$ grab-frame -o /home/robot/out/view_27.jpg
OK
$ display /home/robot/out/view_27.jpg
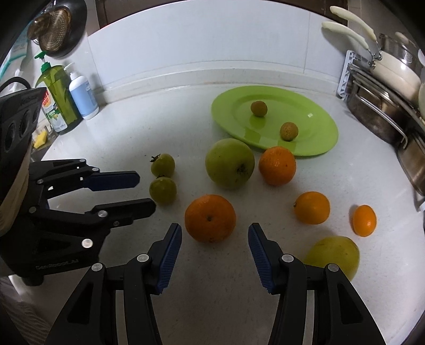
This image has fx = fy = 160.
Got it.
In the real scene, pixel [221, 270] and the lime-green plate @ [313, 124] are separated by 262 millimetres, point to point.
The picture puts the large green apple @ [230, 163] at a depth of 145 millimetres.
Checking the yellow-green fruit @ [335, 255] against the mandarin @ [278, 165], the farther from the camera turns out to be the mandarin.
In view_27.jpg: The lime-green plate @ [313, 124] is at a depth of 232 millimetres.
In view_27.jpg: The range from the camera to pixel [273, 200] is 164 millimetres.
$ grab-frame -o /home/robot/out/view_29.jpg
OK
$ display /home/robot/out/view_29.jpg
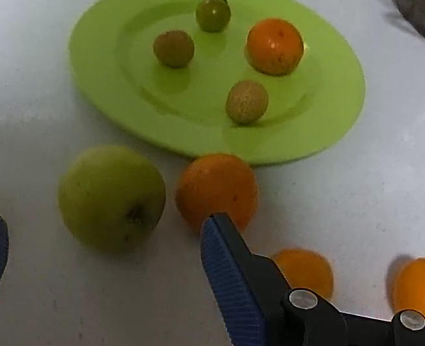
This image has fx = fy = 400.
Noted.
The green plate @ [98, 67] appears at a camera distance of 254 millimetres.
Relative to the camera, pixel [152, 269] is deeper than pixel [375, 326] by 106 millimetres.
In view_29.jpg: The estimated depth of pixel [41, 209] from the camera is 199 millimetres.
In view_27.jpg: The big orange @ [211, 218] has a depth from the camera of 120 millimetres.
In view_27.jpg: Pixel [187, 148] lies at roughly 220 millimetres from the camera.
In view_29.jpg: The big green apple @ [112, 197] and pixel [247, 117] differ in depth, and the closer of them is the big green apple @ [112, 197].
